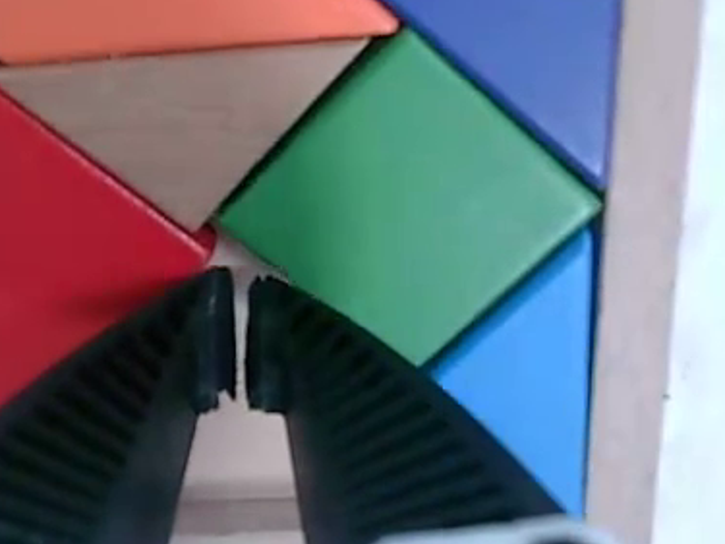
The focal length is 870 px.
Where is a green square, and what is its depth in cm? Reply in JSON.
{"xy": [412, 194], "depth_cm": 11.1}
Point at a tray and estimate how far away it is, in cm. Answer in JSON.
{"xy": [677, 95], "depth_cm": 10.6}
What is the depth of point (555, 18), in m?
0.103
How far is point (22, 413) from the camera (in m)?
0.096
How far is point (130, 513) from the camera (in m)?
0.092
